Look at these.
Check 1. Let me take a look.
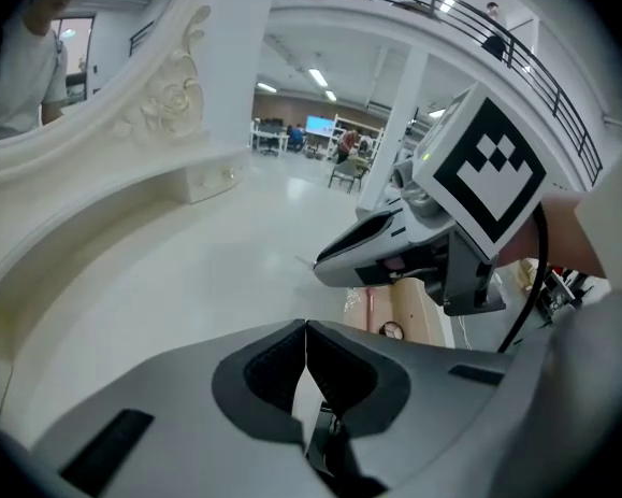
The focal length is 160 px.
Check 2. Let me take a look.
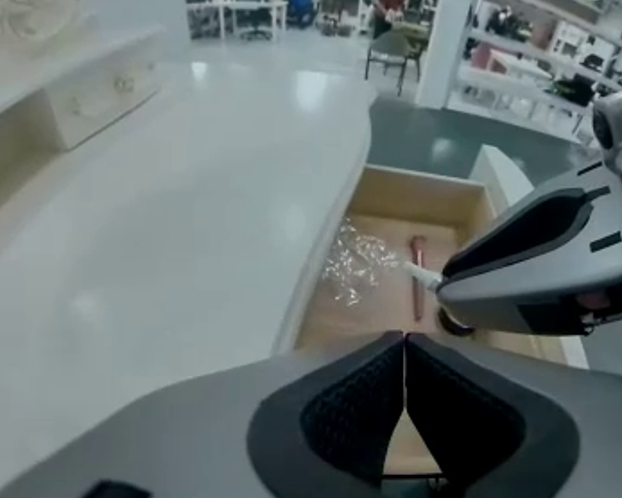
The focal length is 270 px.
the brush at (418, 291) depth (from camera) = 29.9 centimetres
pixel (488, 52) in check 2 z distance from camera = 231.6 centimetres
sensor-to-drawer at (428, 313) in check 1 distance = 25.9 centimetres
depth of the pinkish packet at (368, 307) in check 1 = 34.8 centimetres
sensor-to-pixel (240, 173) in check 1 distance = 35.0 centimetres
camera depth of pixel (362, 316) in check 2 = 29.4 centimetres
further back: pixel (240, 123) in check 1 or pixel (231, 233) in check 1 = pixel (240, 123) in check 1
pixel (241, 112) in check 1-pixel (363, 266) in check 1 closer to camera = pixel (363, 266) in check 1
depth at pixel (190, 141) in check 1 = 27.6 centimetres
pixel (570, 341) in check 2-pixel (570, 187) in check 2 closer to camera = pixel (570, 187) in check 2
